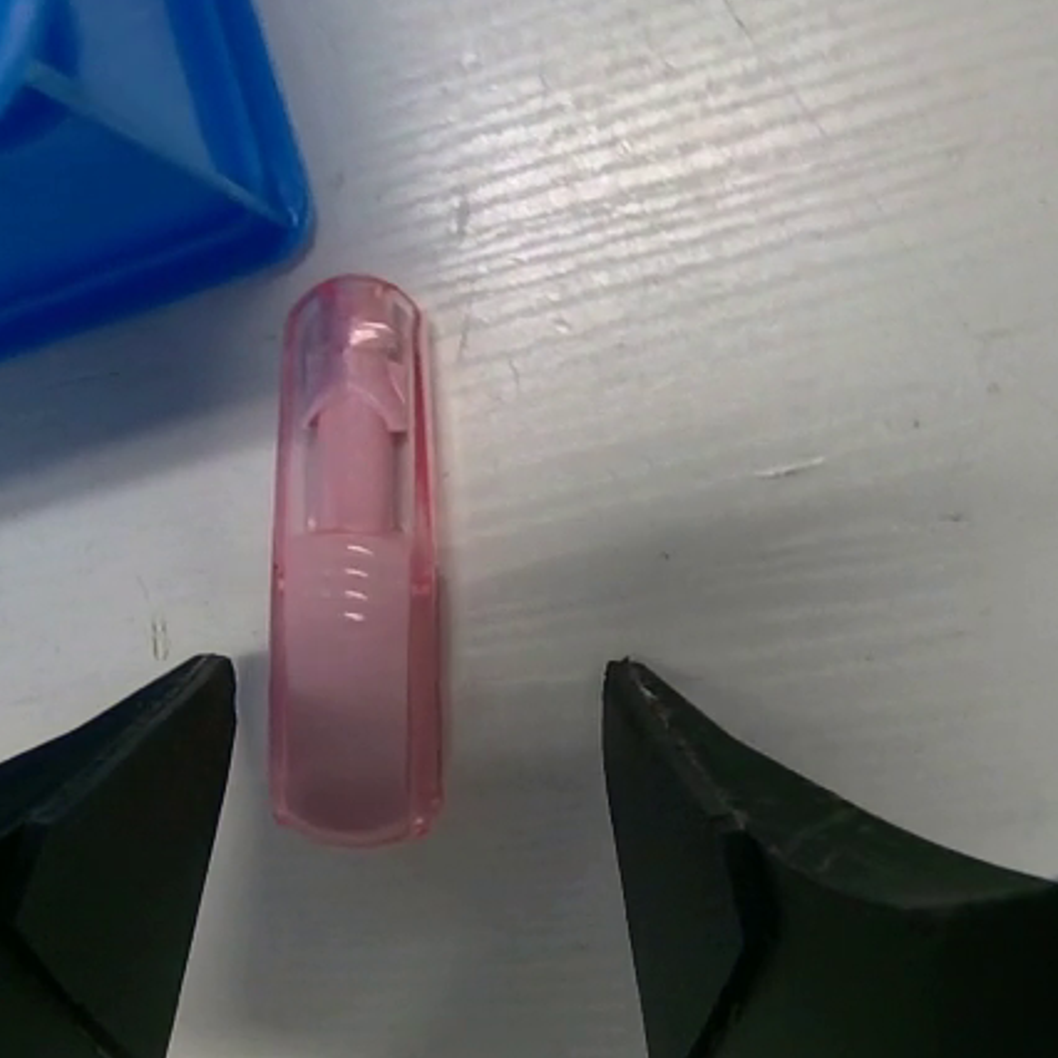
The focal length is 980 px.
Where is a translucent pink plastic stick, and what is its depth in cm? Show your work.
Position in the image: (353, 686)
Edges: (356, 276), (356, 845)
Span in the image = 845 - 276 = 569 px
Real span ≈ 8.5 cm
Depth = focal length × real span / span in the image = 980 × 8.5 / 569 = 14.6 cm
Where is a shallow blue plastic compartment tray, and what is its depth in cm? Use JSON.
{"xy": [60, 187], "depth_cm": 9.8}
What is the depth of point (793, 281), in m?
0.139
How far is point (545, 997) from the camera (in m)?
0.164
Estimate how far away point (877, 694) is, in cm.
14.7
